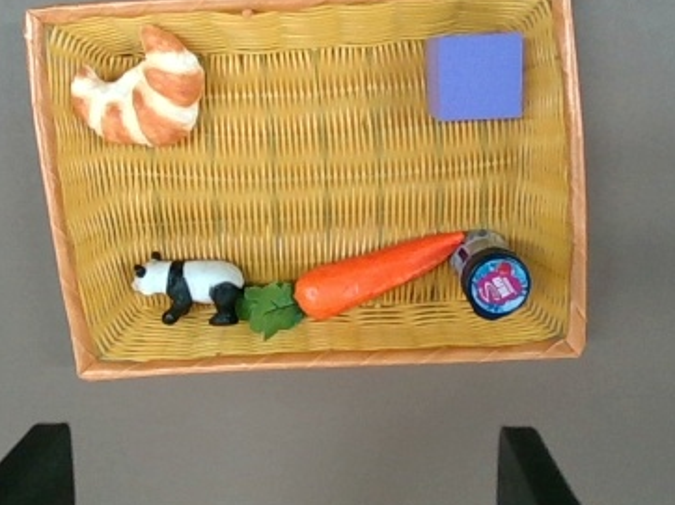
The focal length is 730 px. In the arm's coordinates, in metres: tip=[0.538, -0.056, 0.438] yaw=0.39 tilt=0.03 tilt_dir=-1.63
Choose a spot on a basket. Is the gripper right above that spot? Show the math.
Basket: at (314, 161)
Going straight down, the gripper lands at: (326, 209)
Gap right in the image ≈ -0.010 m
Gap up in the image ≈ 0.040 m
Image right, in the arm's axes = (cos(yaw), sin(yaw)) = (cos(0.39), sin(0.39)) = (0.925, 0.380)
Image up, in the arm's axes = (-sin(yaw), cos(yaw)) = (-0.380, 0.925)
Move = gap right * image right + gap up * image up = -0.010 * (0.925, 0.380) + 0.040 * (-0.380, 0.925) = (-0.024, 0.033) m
New position = tip + move = (0.538, -0.056) + (-0.024, 0.033) = (0.514, -0.023) m
Distance to move = sqrt((-0.024)^2 + 0.033^2) = 0.041 m
Lined up (within 0.02 m)? 0.041 >= 0.02, so no
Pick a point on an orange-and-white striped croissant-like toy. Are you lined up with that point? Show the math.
Orange-and-white striped croissant-like toy: at (148, 105)
Going straight down, the gripper lands at: (326, 209)
Gap right in the image ≈ -0.130 m
Gap up in the image ≈ 0.088 m
Image right, in the arm's axes = (cos(yaw), sin(yaw)) = (cos(0.39), sin(0.39)) = (0.925, 0.380)
Image up, in the arm's axes = (-sin(yaw), cos(yaw)) = (-0.380, 0.925)
Move = gap right * image right + gap up * image up = -0.130 * (0.925, 0.380) + 0.088 * (-0.380, 0.925) = (-0.154, 0.032) m
New position = tip + move = (0.538, -0.056) + (-0.154, 0.032) = (0.384, -0.024) m
Distance to move = sqrt((-0.154)^2 + 0.032^2) = 0.157 m
Lined up (within 0.02 m)? 0.157 >= 0.02, so no
